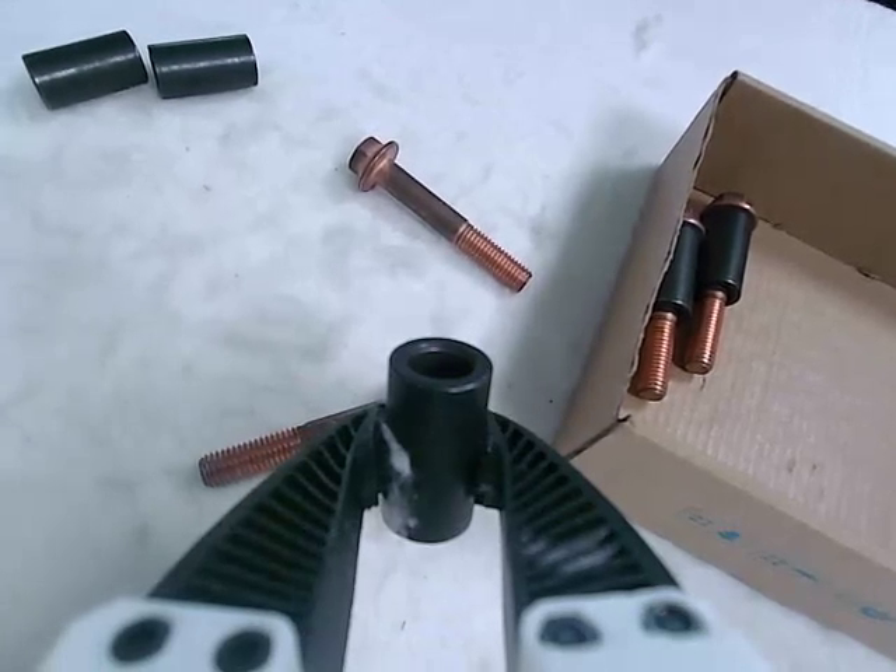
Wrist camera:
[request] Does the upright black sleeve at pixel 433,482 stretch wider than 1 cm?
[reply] Yes.
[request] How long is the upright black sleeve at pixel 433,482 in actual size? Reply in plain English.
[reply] Physically, the upright black sleeve at pixel 433,482 is about 42 mm in length.
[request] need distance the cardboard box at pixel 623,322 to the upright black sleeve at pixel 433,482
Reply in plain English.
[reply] Between the cardboard box at pixel 623,322 and the upright black sleeve at pixel 433,482, the distance is 96 mm.
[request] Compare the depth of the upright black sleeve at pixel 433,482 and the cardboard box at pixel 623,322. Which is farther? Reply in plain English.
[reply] Of the upright black sleeve at pixel 433,482 and the cardboard box at pixel 623,322, the camera is farther from the cardboard box.
